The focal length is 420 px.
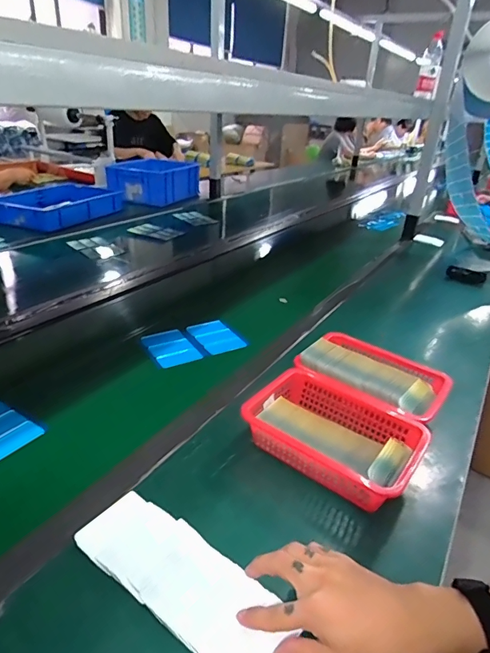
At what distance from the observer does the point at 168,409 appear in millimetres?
835

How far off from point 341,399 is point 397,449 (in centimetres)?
11.6

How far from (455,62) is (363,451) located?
5.408 feet

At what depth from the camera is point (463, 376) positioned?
1.06 metres

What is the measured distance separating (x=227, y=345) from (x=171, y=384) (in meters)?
0.13

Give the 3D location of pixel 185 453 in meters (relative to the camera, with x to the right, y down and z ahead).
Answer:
(-0.080, 0.171, 0.566)

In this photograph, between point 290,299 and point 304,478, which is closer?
point 304,478

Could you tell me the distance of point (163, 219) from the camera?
183.6 cm

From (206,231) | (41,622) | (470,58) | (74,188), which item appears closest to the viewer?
(41,622)

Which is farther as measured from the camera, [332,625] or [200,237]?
[200,237]

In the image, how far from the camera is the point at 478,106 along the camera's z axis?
1.52 m

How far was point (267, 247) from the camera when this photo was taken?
2466 millimetres

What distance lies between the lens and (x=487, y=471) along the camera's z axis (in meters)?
1.96

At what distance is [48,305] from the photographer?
95.9cm

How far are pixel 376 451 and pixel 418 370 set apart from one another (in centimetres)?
21.1

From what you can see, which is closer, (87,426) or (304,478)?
(304,478)

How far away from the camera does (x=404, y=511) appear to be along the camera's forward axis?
1.764 feet

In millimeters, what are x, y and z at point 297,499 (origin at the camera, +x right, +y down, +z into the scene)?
(67, 219, 535)

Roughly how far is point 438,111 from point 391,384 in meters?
1.55

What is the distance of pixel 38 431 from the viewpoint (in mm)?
598

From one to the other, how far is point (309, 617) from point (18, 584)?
0.28 metres

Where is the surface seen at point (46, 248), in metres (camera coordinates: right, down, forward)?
(-0.701, -0.276, 1.497)

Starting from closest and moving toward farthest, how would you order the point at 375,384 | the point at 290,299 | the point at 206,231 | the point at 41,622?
the point at 41,622, the point at 375,384, the point at 206,231, the point at 290,299
